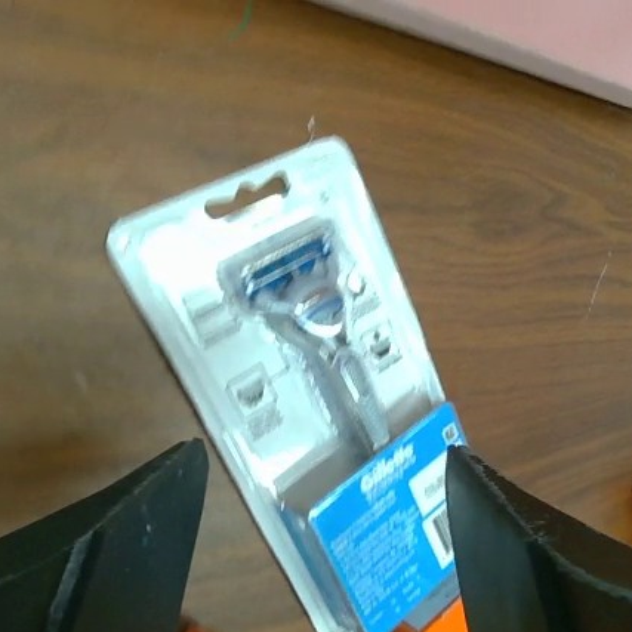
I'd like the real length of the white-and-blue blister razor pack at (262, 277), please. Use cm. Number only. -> 18.8
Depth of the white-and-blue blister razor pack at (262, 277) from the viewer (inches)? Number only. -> 8.4
